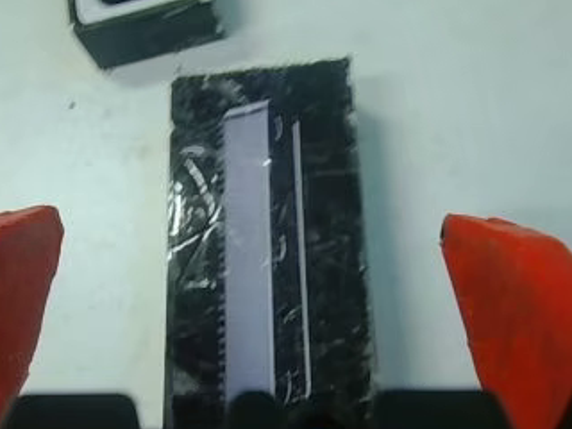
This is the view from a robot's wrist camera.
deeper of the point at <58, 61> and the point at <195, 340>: the point at <58, 61>
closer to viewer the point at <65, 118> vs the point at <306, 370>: the point at <306, 370>
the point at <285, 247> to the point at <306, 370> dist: 1.3 inches
